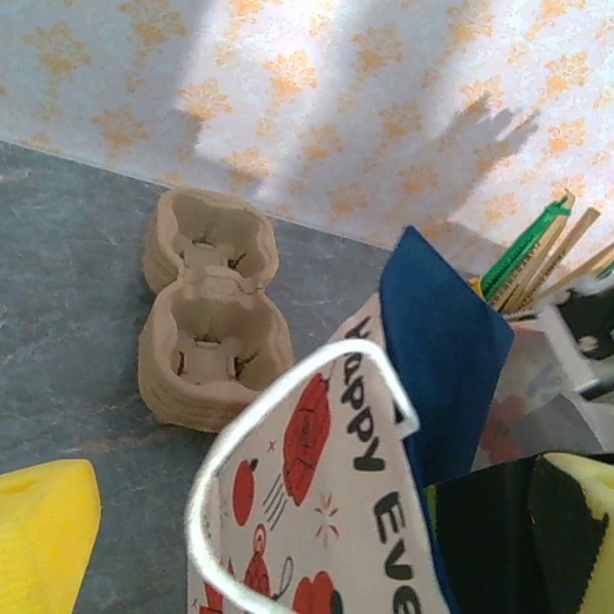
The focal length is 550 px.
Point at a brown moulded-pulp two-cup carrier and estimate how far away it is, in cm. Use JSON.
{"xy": [215, 340], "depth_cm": 44.6}
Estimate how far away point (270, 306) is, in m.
0.44
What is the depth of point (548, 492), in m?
0.09
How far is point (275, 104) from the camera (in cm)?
58.7
